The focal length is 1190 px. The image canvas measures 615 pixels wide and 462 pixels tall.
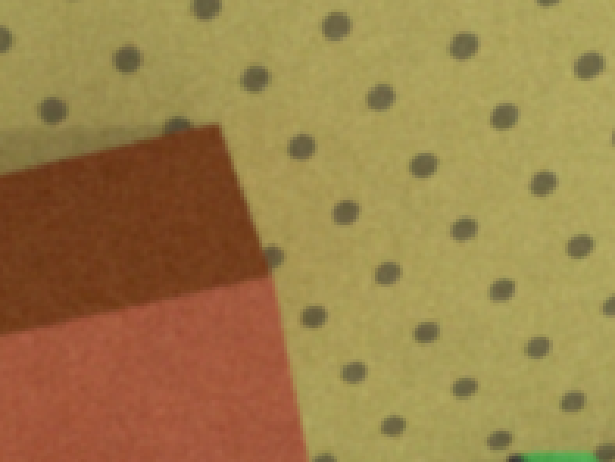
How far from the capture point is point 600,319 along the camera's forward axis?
19.4cm

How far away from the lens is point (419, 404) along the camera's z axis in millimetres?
196

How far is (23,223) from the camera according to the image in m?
0.15

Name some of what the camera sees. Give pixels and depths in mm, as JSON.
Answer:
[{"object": "block", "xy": [101, 388], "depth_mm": 131}]

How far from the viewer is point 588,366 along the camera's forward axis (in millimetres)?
198

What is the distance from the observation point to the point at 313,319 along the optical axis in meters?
0.18

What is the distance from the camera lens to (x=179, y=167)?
15.6 cm
